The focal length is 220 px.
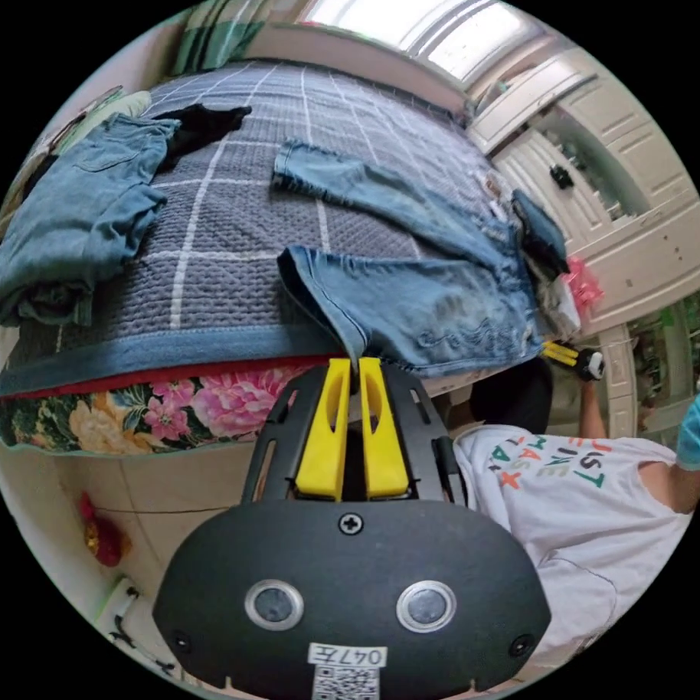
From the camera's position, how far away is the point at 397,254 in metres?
0.332

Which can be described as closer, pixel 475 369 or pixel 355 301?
pixel 355 301

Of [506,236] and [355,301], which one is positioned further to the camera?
[506,236]

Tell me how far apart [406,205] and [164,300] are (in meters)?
0.468

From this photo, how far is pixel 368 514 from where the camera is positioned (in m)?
0.047

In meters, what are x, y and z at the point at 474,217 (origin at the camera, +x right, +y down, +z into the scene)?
(0.415, -0.453, 0.577)

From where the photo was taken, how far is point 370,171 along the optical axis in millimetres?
367

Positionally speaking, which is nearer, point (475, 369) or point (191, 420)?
point (191, 420)

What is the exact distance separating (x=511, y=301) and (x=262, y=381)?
0.611 meters

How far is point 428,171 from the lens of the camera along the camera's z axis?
54.7 cm

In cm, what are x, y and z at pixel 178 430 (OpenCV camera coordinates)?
(-17.5, 7.9, 16.9)

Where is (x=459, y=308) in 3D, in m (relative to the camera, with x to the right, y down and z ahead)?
(0.199, -0.078, 0.362)

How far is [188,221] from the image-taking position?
0.202 metres

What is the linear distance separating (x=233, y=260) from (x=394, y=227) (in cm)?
28.1

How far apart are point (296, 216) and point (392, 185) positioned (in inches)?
11.21

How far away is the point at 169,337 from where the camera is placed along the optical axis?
16.6 centimetres

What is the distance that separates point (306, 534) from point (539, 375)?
2.396 ft

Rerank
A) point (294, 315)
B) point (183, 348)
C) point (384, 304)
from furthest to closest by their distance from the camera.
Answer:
point (384, 304) → point (294, 315) → point (183, 348)

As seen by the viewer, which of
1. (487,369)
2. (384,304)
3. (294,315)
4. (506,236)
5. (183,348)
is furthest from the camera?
(506,236)

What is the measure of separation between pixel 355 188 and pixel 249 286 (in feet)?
0.954

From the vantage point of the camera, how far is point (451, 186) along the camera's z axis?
585 millimetres

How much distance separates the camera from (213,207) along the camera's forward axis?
0.219m

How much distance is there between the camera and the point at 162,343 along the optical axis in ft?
0.530
